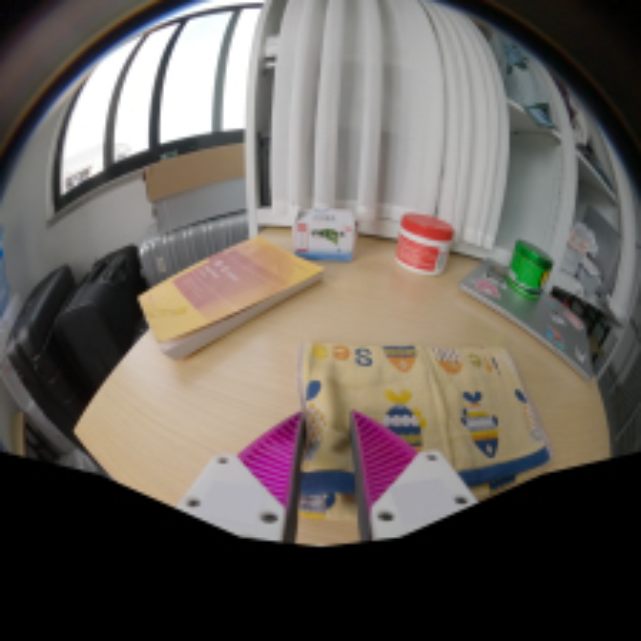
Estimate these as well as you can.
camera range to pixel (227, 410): 7.8 in.
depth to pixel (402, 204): 18.1 in.
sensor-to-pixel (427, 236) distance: 14.3 in.
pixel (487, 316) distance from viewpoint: 12.6 in.
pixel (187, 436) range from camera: 6.8 in.
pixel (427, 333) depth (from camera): 11.3 in.
